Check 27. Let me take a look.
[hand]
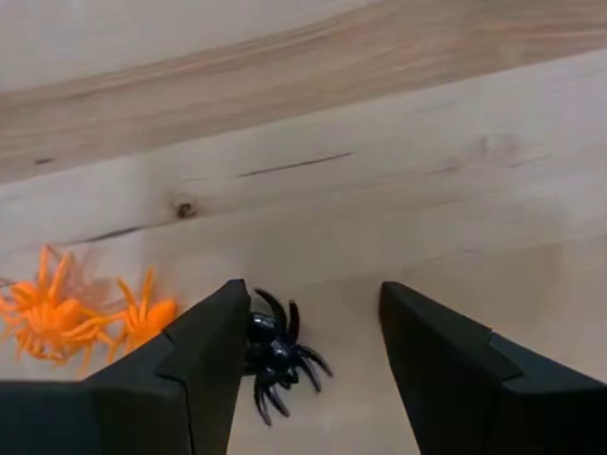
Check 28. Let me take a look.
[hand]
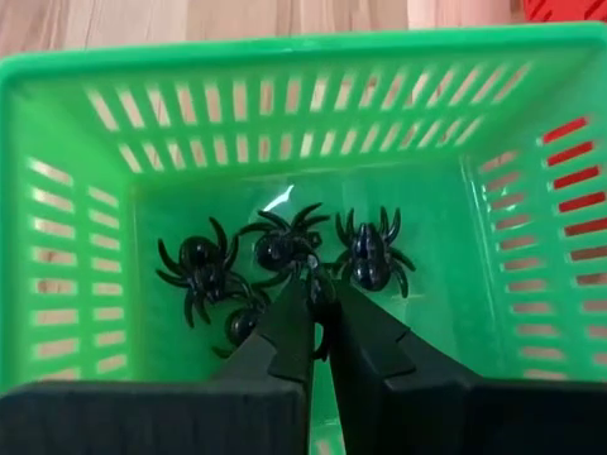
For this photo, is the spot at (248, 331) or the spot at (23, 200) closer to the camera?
the spot at (23, 200)
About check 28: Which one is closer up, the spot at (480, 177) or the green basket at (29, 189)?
Closer: the green basket at (29, 189)
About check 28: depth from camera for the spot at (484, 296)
The spot at (484, 296) sits about 14.4 cm away.
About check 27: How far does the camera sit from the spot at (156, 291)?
Roughly 10.7 cm from the viewpoint.
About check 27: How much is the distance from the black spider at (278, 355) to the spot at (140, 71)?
7.9 cm or so.
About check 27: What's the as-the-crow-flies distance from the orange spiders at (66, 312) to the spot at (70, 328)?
My estimate is 0.5 cm.
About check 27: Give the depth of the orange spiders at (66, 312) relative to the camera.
About 10.3 cm from the camera.
